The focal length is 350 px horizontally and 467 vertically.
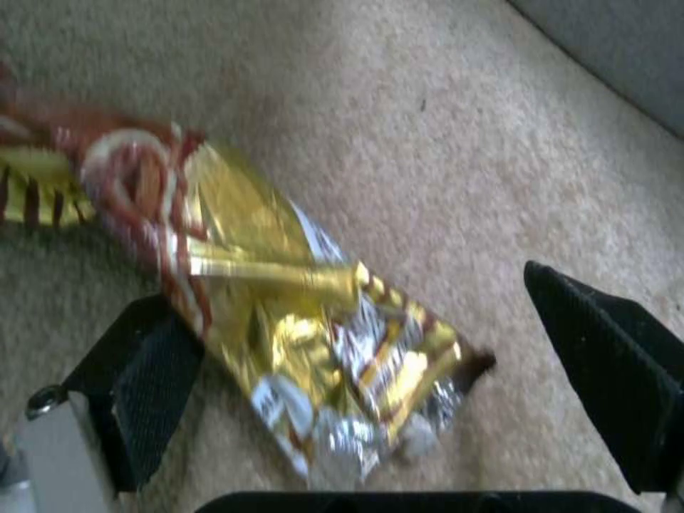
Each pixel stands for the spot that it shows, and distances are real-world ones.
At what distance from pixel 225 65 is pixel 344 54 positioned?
72mm

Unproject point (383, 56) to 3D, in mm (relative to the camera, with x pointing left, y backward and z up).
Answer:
(-26, -221, 95)

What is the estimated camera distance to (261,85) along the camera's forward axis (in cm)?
17.7

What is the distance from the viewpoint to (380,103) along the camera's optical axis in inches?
8.12

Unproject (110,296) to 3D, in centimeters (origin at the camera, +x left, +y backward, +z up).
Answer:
(8.2, -12.2, -1.1)

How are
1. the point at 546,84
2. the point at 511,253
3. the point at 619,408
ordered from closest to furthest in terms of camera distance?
1. the point at 619,408
2. the point at 511,253
3. the point at 546,84

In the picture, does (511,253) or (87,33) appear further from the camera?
(511,253)

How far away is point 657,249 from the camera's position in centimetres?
27.3

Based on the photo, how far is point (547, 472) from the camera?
0.552 ft

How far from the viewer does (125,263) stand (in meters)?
0.127

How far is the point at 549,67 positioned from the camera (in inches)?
11.91

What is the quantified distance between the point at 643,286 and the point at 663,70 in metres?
0.173

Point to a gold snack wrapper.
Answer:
(298, 321)

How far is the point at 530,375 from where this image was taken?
183 millimetres

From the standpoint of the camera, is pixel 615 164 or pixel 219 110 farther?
pixel 615 164

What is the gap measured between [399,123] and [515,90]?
4.88 inches

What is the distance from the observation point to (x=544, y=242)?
223 millimetres

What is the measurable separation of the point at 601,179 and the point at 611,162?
1.13 inches
